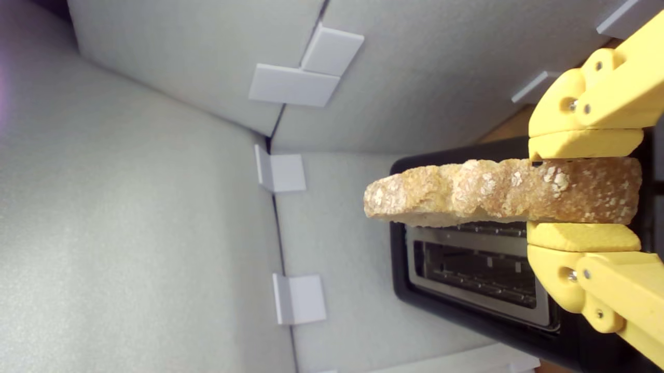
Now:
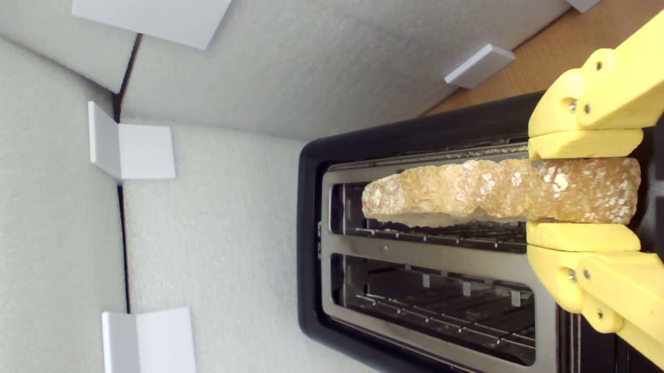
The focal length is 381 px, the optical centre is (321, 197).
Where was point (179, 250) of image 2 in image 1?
[311, 238]
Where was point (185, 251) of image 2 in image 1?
[314, 238]
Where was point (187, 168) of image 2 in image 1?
[313, 182]
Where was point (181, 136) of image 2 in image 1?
[308, 160]
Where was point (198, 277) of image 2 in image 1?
[323, 256]
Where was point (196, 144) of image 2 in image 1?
[318, 165]
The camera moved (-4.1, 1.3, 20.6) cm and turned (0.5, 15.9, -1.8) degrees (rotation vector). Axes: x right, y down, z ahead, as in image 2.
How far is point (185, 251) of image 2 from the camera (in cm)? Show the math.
Same point in image 1: (314, 238)
Lens distortion: small
Corrected for the turn = (314, 238) rotated by (-0.5, -15.9, 1.8) degrees = (203, 241)
Disparity in x = 203 - 185 = 18 px
Pixels from centre = 203 - 321 = -118 px
Depth = (focal length * move right - pixels from centre * move ahead) / disparity = (381 * (-4.1) - (-118) * 20.6) / 18 = (-1562.1 - (-2430.8)) / 18 = 868.7 / 18 = 48.3 cm
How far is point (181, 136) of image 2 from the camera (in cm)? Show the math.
Same point in image 1: (308, 160)
Lens distortion: small
Corrected for the turn = (308, 160) rotated by (-0.5, -15.9, 1.8) degrees = (200, 159)
Disparity in y = 159 - 136 = 23 px
Pixels from centre = 159 - 197 = -38 px
Depth = (focal length * move down - pixels from centre * move ahead) / disparity = (381 * 1.3 - (-38) * 20.6) / 23 = (495.3 - (-782.8)) / 23 = 1278.1 / 23 = 55.6 cm
